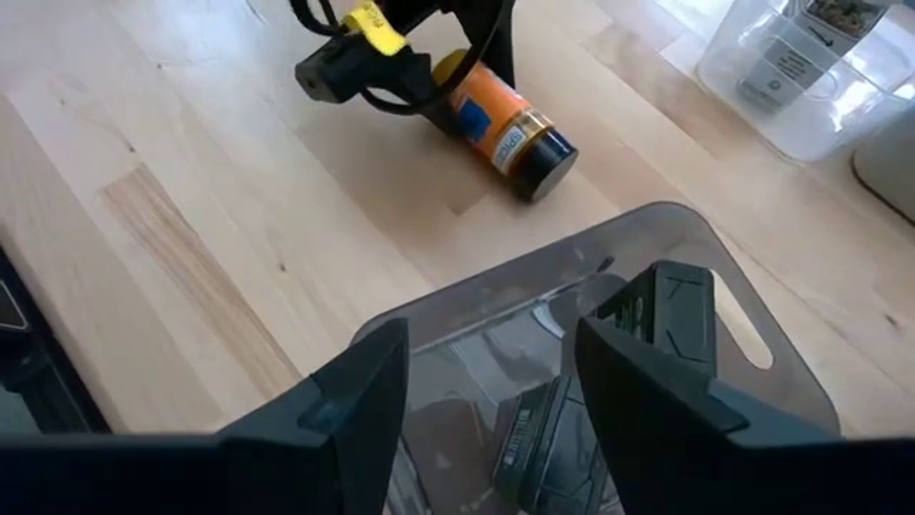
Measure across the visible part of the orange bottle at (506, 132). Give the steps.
True size ≈ 4.3 cm
Edges: (484, 153), (533, 108)
Size in the image = √((533 - 484)² + (153 - 108)²) = 67 px
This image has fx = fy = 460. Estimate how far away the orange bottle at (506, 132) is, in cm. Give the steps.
Distance from the camera = focal length · true size / size in the image = 460 · 4.3 / 67 = 29.5 cm
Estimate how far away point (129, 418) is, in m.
0.271
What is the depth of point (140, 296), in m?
0.296
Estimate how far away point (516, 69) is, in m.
0.379
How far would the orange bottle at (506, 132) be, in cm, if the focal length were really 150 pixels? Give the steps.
Distance from the camera = focal length · true size / size in the image = 150 · 4.3 / 67 = 9.6 cm
